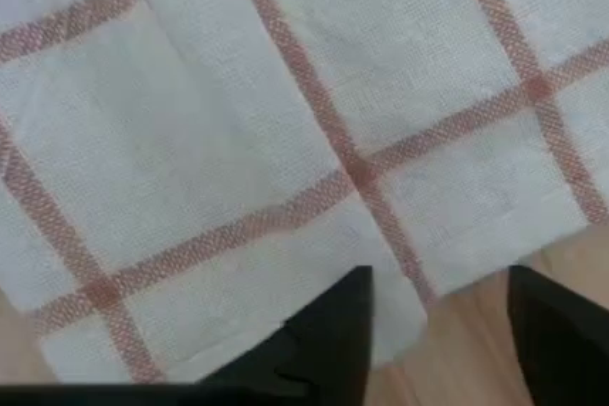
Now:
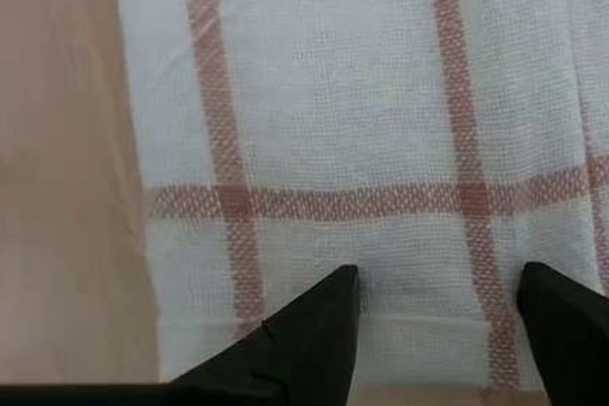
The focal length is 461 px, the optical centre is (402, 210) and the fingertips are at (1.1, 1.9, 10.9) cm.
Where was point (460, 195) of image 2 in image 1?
[257, 224]
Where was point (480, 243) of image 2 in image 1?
[287, 256]
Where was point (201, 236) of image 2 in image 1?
[85, 334]
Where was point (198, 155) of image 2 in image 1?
[53, 270]
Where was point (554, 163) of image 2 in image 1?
[316, 174]
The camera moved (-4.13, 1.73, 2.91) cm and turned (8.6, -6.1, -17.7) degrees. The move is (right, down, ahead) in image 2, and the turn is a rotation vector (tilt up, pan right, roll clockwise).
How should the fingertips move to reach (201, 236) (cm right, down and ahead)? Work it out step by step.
Match in image 1: (85, 334)
Lens distortion: small
Without the rotation = (85, 334) rotated by (-8.6, 6.1, 17.7) degrees = (111, 305)
Shift in x = 111 - 201 = -90 px
Pixels from centre = 111 - 402 = -291 px
Depth = (focal length * move right - pixels from centre * move ahead) / shift = (461 * (-4.13) - (-291) * 2.91) / (-90) = (-1903.93 - (-846.81)) / (-90) = -1057.12 / (-90) = 11.7 cm
Right of the camera = (x - centre x) * depth / focal length = (201 - 402) * 11.7 / 461 = -5.1 cm
Down from the camera = (y - centre y) * depth / focal length = (236 - 210) * 11.7 / 461 = 0.7 cm
From the fingertips = (right, down, depth) - fingertips = (-5.1, 0.7, 11.7) - (1.1, 1.9, 10.9) = (-6.2, -1.2, 0.8) cm
Would the fingertips close on that exact spot? no
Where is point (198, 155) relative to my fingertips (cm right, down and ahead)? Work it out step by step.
Match in image 1: (53, 270)
Lens distortion: small
Without the rotation = (53, 270) rotated by (-8.6, 6.1, 17.7) degrees = (109, 237)
Shift in x = 109 - 198 = -89 px
Pixels from centre = 109 - 402 = -293 px
Depth = (focal length * move right - pixels from centre * move ahead) / shift = (461 * (-4.13) - (-293) * 2.91) / (-89) = (-1903.93 - (-852.63)) / (-89) = -1051.3 / (-89) = 11.8 cm
Right of the camera = (x - centre x) * depth / focal length = (198 - 402) * 11.8 / 461 = -5.2 cm
Down from the camera = (y - centre y) * depth / focal length = (155 - 210) * 11.8 / 461 = -1.4 cm
From the fingertips = (right, down, depth) - fingertips = (-5.2, -1.4, 11.8) - (1.1, 1.9, 10.9) = (-6.3, -3.3, 0.9) cm
Would the fingertips close on that exact spot? no
